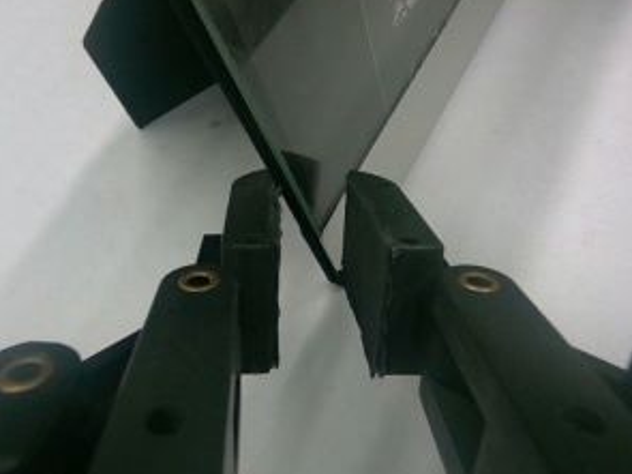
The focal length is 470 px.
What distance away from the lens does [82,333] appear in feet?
0.436

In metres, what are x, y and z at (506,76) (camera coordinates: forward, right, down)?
(0.162, 0.064, -0.055)

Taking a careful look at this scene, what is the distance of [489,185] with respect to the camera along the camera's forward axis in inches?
5.71

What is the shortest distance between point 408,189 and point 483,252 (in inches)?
1.13

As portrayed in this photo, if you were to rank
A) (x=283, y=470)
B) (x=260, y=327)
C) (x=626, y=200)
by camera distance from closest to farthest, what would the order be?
(x=260, y=327)
(x=283, y=470)
(x=626, y=200)

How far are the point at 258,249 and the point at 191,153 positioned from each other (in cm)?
9.3

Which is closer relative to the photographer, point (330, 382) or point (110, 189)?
point (330, 382)

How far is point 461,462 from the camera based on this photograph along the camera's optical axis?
0.073 metres

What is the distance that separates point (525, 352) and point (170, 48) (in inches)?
5.54

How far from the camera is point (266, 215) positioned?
0.286 ft

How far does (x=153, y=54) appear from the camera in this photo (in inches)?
5.91

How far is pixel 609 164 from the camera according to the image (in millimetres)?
145

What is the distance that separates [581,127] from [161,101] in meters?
0.140

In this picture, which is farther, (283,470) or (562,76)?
(562,76)

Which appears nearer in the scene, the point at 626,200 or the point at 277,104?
the point at 277,104

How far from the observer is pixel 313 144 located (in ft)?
0.309

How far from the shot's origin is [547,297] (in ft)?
0.425

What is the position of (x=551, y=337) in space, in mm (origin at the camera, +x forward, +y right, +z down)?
(68, 33, 14)

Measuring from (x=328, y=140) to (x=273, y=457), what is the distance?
0.260 feet

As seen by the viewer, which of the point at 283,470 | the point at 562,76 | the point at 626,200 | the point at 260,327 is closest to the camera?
the point at 260,327

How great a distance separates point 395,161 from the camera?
5.94 inches

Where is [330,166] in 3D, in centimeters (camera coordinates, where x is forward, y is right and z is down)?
(10.2, 0.3, -1.5)

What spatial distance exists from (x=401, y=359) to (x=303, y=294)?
0.165 feet
